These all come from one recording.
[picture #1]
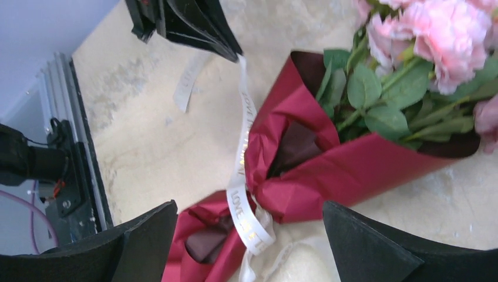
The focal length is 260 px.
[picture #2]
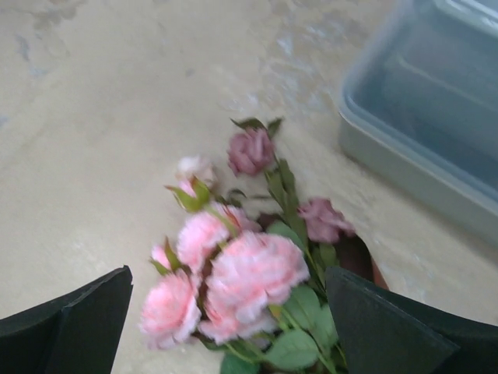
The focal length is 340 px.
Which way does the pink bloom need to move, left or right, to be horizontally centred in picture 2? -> Left
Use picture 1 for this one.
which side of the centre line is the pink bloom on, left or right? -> Right
